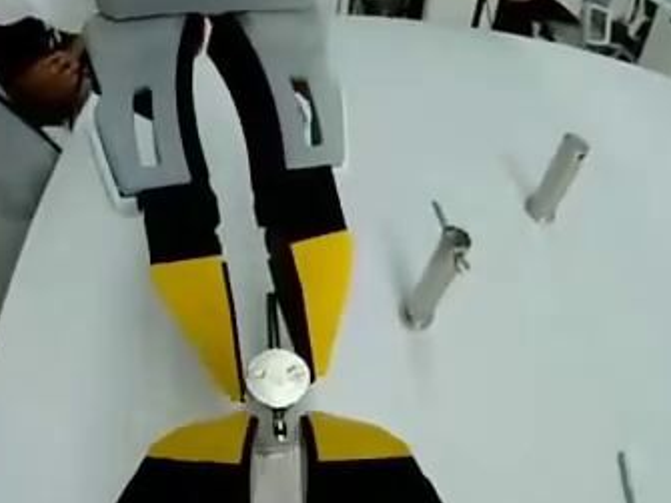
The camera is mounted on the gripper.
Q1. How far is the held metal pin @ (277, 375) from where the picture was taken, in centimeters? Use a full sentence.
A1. Looking through the camera, the held metal pin @ (277, 375) is about 12.2 cm away.

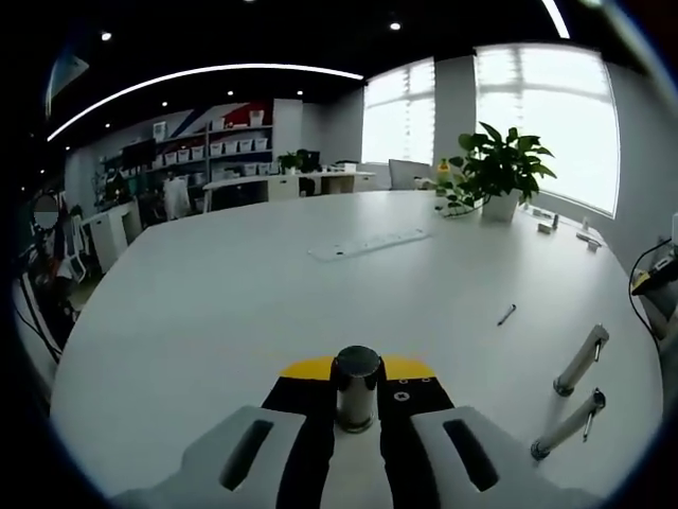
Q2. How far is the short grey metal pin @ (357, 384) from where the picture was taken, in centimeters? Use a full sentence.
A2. Looking through the camera, the short grey metal pin @ (357, 384) is about 9.2 cm away.

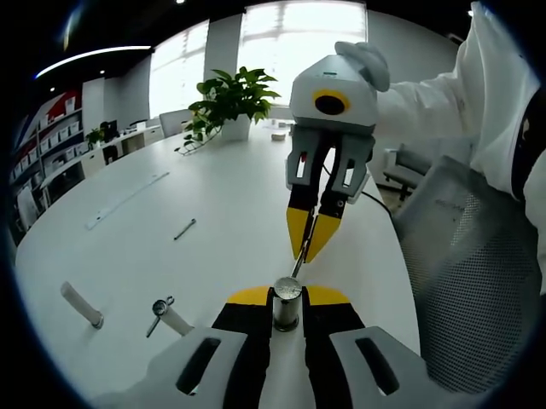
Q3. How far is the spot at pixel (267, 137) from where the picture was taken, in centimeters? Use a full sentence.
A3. Looking through the camera, the spot at pixel (267, 137) is about 85.5 cm away.

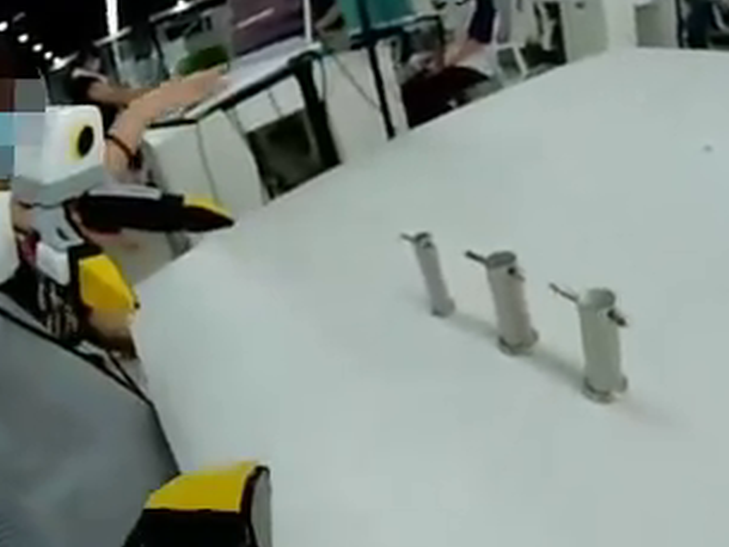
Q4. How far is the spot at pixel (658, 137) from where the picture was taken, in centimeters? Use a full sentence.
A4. Looking through the camera, the spot at pixel (658, 137) is about 51.9 cm away.

